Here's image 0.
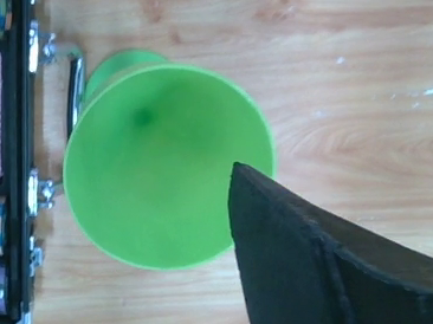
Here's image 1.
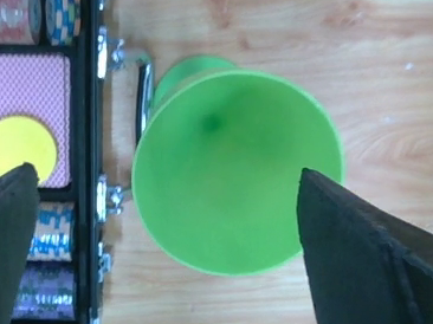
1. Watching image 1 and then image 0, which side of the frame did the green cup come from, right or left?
right
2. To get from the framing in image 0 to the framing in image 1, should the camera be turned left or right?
left
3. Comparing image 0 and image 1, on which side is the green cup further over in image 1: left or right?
right
